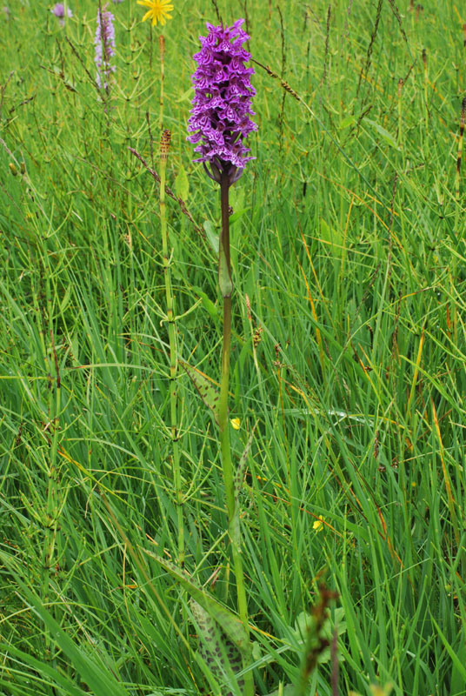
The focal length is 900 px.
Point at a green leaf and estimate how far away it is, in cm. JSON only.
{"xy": [208, 604], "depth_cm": 52.6}
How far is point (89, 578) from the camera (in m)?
0.62
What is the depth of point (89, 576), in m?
0.62
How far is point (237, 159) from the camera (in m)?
0.54
